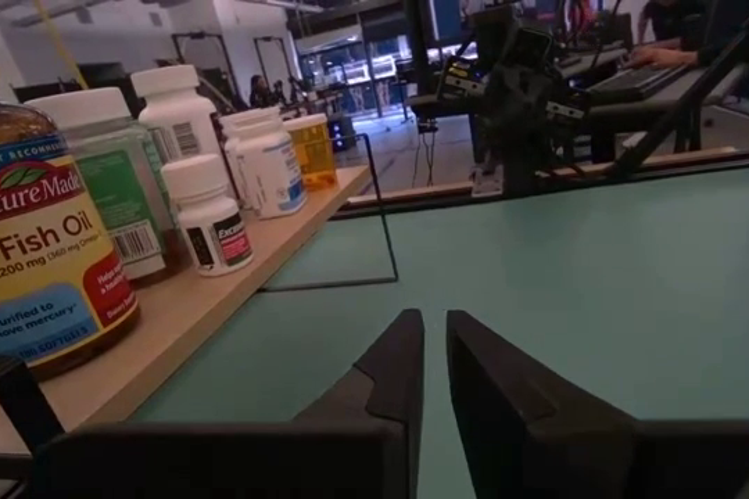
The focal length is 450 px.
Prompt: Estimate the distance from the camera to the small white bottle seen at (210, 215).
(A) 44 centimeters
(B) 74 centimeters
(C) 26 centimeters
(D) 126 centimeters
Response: C

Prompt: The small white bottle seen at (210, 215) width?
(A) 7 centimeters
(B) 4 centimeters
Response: B

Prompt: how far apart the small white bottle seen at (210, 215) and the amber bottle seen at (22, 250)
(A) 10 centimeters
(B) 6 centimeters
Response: A

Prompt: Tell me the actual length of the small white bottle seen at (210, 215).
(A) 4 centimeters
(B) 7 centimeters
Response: B

